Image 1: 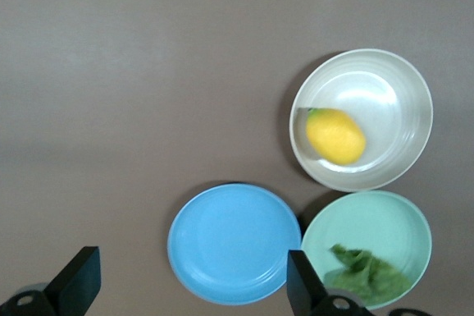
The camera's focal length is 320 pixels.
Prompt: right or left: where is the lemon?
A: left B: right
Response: B

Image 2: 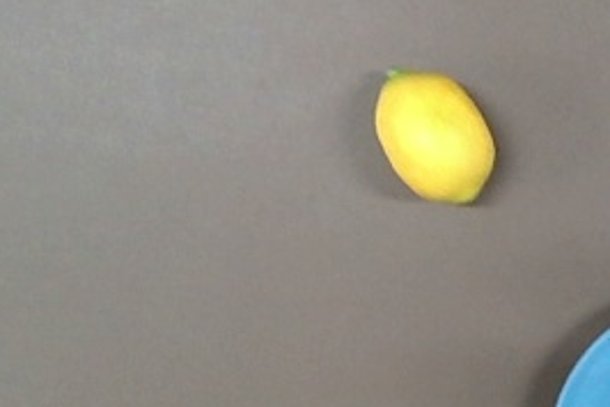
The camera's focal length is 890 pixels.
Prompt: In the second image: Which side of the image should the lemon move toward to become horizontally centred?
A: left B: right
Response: A

